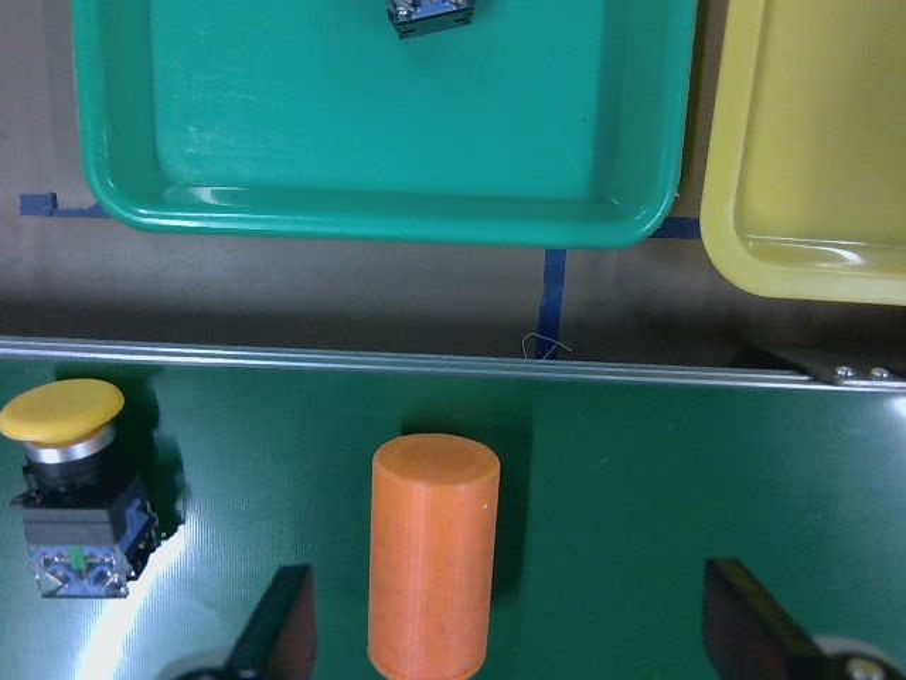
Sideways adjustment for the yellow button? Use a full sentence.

To be in line with the yellow button, the fingertips should slide 0.150 m to the left.

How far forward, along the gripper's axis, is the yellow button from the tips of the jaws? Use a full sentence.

Along the gripper's pointing direction, the yellow button lies ahead of the fingertips by 0.069 m.

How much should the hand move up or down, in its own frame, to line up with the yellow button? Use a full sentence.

Measured in the wrist cam image, the yellow button's vertical distance from the end effector's aim line is 0.025 m up.

